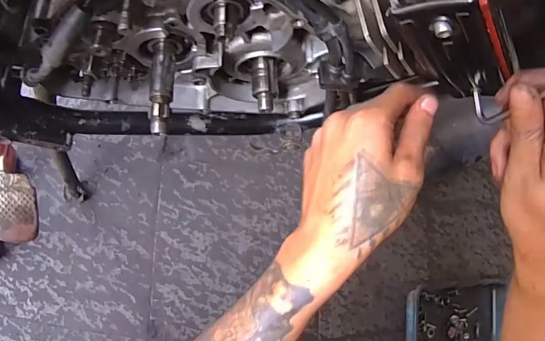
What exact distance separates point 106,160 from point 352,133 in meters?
0.49

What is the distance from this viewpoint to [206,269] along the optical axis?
64.5 cm

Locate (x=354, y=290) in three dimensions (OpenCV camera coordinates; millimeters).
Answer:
(154, 234, 756)

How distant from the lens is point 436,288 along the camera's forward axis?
0.84m

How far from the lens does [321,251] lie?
0.23 meters

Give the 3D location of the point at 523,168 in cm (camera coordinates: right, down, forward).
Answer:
(14.8, 0.3, 21.1)

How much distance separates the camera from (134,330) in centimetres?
56.7

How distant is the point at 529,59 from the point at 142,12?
0.833ft

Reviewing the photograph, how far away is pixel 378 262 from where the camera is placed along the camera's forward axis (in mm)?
807

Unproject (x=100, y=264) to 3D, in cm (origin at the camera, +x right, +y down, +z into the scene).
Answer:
(-25.9, 14.8, 57.2)

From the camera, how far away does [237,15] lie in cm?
24.6

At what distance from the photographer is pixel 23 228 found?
11.23 inches

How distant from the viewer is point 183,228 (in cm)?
64.5

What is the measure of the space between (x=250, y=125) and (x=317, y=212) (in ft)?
0.54

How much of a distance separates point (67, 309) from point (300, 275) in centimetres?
45.9

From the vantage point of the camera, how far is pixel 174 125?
36.4 cm
